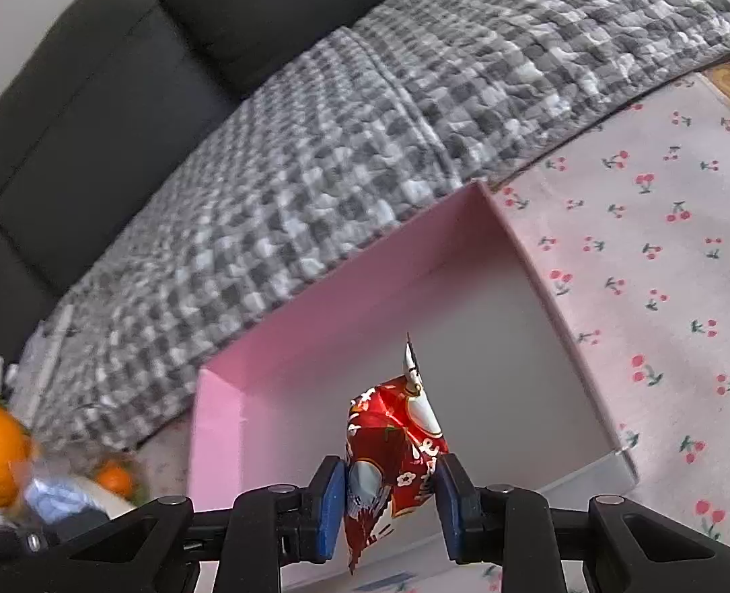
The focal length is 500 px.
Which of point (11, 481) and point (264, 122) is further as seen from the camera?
point (264, 122)

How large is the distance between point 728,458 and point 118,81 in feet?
3.060

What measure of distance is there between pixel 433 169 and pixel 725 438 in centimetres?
24.2

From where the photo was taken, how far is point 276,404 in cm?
35.9

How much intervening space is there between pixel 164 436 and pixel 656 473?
0.409 metres

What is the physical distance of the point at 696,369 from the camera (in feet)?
0.613

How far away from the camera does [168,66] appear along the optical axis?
28.90 inches

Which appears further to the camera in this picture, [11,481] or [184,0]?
[184,0]

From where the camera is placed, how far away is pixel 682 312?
20.7 cm

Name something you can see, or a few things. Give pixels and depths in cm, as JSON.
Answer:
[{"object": "red snack packet", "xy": [391, 446], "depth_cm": 12.1}]

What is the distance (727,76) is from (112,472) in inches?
23.07

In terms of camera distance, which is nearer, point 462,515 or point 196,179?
point 462,515

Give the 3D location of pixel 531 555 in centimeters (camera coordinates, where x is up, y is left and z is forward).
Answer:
(-3.9, -2.5, 6.6)

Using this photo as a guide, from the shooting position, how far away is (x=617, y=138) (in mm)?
285

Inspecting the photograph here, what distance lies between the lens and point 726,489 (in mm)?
150

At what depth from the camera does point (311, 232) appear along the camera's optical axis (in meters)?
0.363

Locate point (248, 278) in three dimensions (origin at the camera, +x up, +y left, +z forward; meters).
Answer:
(0.015, 0.090, 0.382)

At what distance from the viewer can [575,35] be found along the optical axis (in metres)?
0.301
